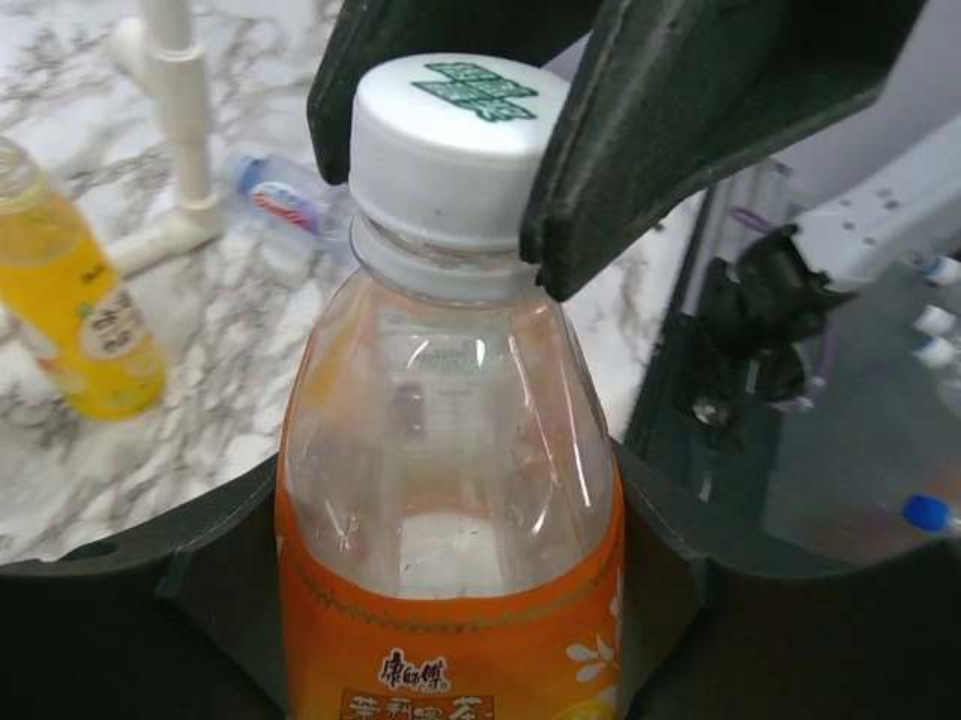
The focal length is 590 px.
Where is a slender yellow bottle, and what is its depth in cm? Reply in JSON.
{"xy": [78, 318], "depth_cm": 30.1}
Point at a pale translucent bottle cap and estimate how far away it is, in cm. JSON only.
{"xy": [936, 353], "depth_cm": 62.7}
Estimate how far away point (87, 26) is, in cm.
54.5
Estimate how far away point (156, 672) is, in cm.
6.6
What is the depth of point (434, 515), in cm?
8.6
